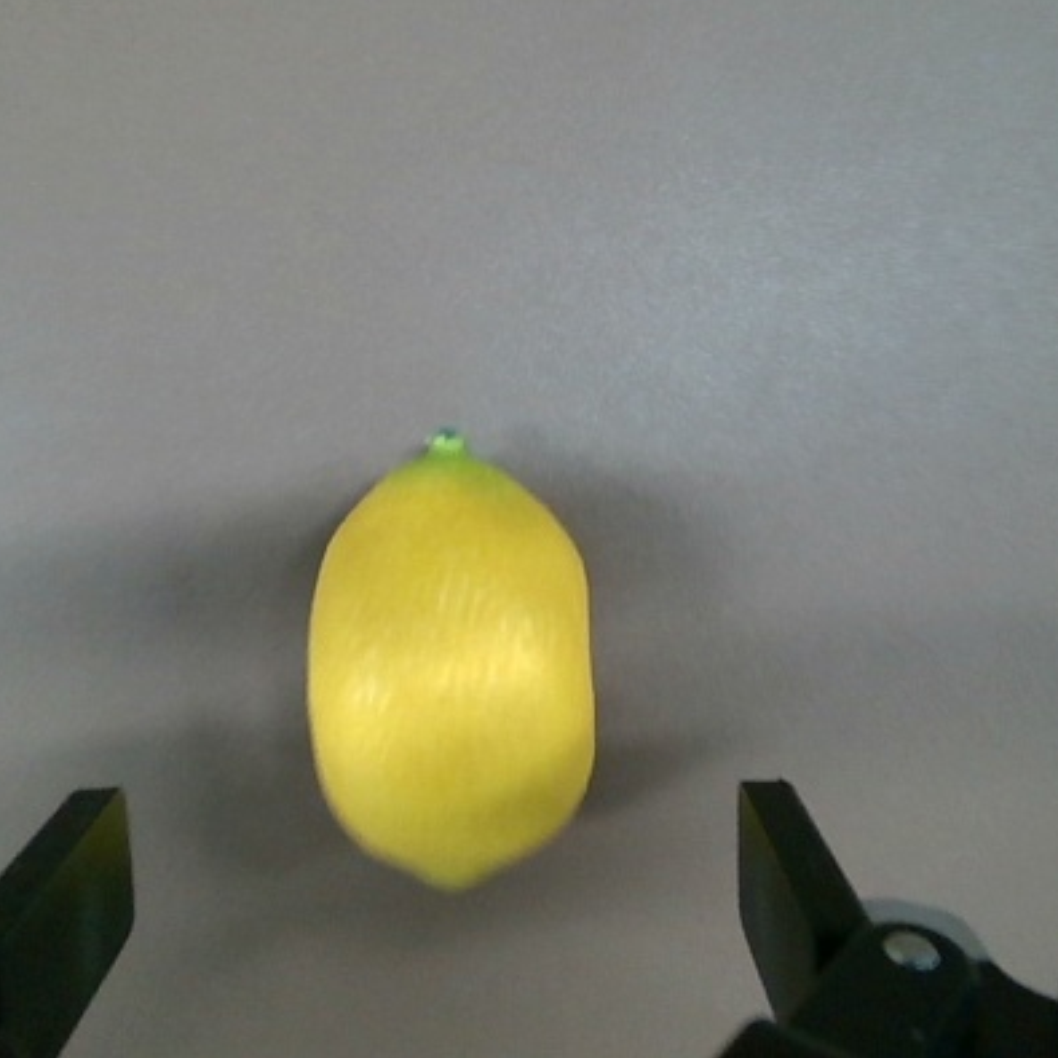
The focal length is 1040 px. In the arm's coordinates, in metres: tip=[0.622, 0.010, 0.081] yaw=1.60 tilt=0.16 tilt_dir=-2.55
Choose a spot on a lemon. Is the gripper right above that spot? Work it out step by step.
Lemon: at (448, 660)
Going straight down, the gripper lands at: (461, 739)
Offset right in the picture ≈ -0.002 m
Offset up in the picture ≈ 0.015 m
Picture right, in the arm's axes = (cos(yaw), sin(yaw)) = (cos(1.60), sin(1.60)) = (-0.029, 1.000)
Picture up, in the arm's axes = (-sin(yaw), cos(yaw)) = (-1.000, -0.029)
Move = offset right × picture right + offset up × picture up = -0.002 × (-0.029, 1.000) + 0.015 × (-1.000, -0.029) = (-0.015, -0.002) m
Target = tip + move = (0.622, 0.010) + (-0.015, -0.002) = (0.607, 0.008) m
Distance to move = √((-0.015)² + (-0.002)²) = 0.015 m
Lined up (within 0.02 m)? 0.015 < 0.02, so yes
